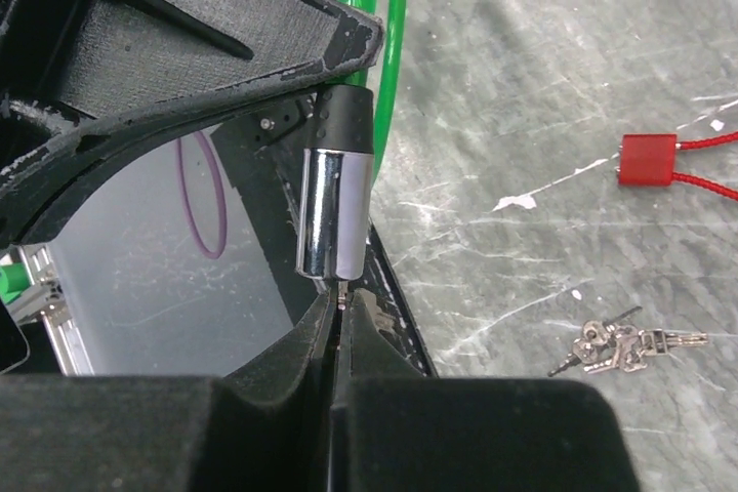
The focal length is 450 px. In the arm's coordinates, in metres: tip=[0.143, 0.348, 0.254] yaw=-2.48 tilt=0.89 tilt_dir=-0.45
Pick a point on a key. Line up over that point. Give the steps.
Key: at (341, 295)
Where the gripper would land: (497, 241)
Gap right in the picture ≈ 0.007 m (as if seen from straight overhead; perspective puts the point's pixel left of the landing spot)
Gap up in the picture ≈ 0.004 m
Picture right, in the arm's axes = (cos(yaw), sin(yaw)) = (cos(-2.48), sin(-2.48)) = (-0.789, -0.614)
Picture up, in the arm's axes = (-sin(yaw), cos(yaw)) = (0.614, -0.789)
Move = gap right × picture right + gap up × picture up = 0.007 × (-0.789, -0.614) + 0.004 × (0.614, -0.789) = (-0.003, -0.007) m
Target = tip + move = (0.143, 0.348) + (-0.003, -0.007) = (0.140, 0.341) m
Distance to move = √((-0.003)² + (-0.007)²) = 0.008 m
Lined up already (within 0.02 m)? 0.008 < 0.02, so yes
